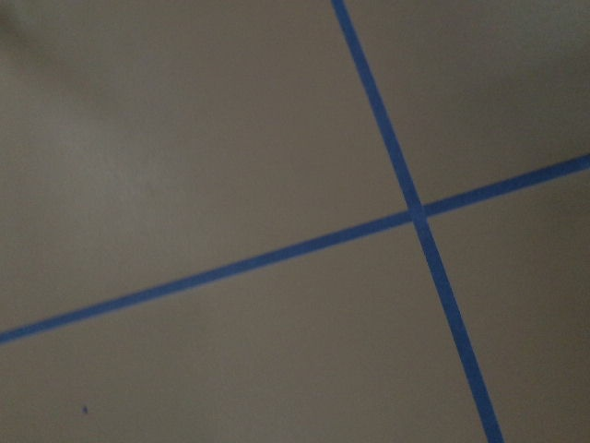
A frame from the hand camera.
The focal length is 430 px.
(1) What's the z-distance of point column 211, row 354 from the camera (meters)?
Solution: The camera is 0.329 m from point column 211, row 354.
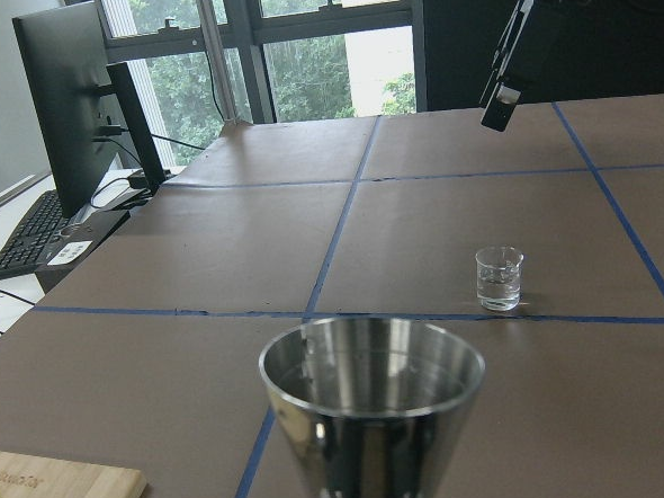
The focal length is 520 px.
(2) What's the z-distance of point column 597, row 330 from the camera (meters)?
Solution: The camera is 0.540 m from point column 597, row 330.
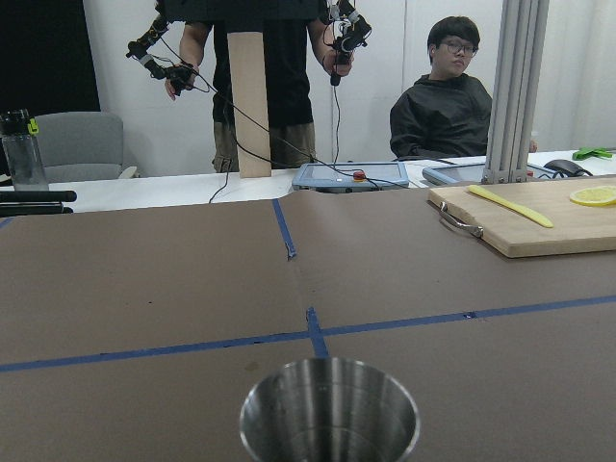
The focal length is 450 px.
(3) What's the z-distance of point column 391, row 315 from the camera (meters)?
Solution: The camera is 0.391 m from point column 391, row 315.
